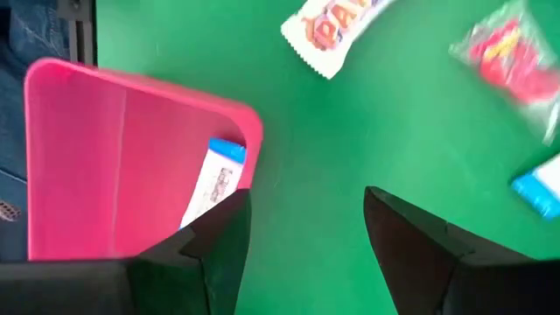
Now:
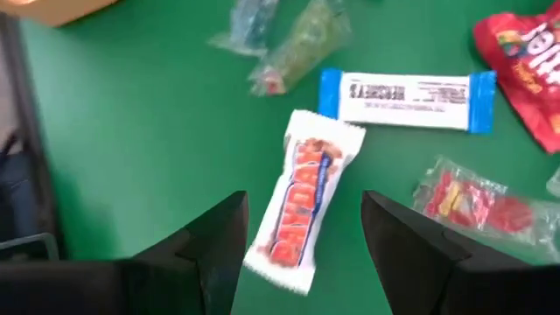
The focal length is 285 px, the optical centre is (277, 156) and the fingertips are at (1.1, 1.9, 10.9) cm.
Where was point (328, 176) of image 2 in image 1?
out of view
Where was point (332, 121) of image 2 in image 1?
out of view
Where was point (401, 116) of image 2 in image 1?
out of view
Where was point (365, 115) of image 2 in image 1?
out of view
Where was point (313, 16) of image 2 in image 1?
out of view
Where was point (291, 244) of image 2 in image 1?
[336, 25]
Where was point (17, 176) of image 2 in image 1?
out of view
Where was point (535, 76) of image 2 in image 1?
out of view
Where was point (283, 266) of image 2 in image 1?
[317, 46]
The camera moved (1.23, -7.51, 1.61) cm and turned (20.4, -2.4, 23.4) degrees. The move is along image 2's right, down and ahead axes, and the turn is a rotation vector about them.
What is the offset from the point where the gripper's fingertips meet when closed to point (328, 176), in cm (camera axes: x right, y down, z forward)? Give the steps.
In image 1: out of view, so can't triangulate
Depth by eye ≈ 15.9 cm
Right of the camera = (x − centre x) × depth / focal length = (328 − 277) × 15.9 / 285 = 2.8 cm
Down from the camera = (y − centre y) × depth / focal length = (176 − 156) × 15.9 / 285 = 1.1 cm
Offset = (right, down, depth) − fingertips = (2.8, 1.1, 15.9) − (1.1, 1.9, 10.9) = (1.7, -0.8, 5.0) cm
Between the fingers? no
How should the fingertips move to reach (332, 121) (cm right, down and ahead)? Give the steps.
In image 1: out of view, so can't triangulate
Depth by eye ≈ 16.7 cm
Right of the camera = (x − centre x) × depth / focal length = (332 − 277) × 16.7 / 285 = 3.2 cm
Down from the camera = (y − centre y) × depth / focal length = (121 − 156) × 16.7 / 285 = -2.1 cm
Offset = (right, down, depth) − fingertips = (3.2, -2.1, 16.7) − (1.1, 1.9, 10.9) = (2.1, -4.0, 5.8) cm
Between the fingers? no
